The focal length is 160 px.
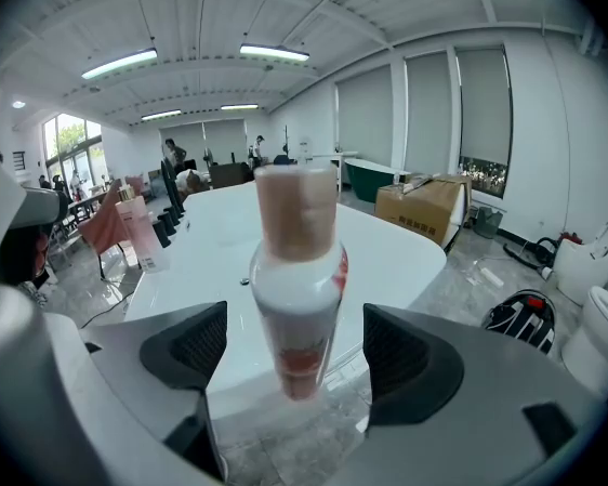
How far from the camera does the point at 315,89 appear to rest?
10.595ft

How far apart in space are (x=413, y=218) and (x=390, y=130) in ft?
7.113

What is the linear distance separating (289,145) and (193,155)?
3.576m

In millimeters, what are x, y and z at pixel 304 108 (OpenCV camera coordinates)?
(53, -3828, 3814)

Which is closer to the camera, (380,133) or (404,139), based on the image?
(404,139)

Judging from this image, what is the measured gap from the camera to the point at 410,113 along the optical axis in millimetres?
1959

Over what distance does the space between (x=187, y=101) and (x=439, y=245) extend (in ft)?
20.848

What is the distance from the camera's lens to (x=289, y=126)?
462.2cm

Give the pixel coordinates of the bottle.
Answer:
(292, 278)

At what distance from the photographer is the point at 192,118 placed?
163.34 inches

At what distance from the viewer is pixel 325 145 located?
12.266 feet

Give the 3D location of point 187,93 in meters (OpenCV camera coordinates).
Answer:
(-3.082, -3.929, 2.714)

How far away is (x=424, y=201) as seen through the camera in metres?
1.175

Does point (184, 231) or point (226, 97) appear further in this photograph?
point (226, 97)

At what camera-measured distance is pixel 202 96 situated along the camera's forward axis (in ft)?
10.173

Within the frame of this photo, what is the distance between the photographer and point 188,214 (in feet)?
2.530

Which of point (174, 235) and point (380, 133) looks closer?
point (174, 235)

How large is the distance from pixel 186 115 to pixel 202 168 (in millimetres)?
2113
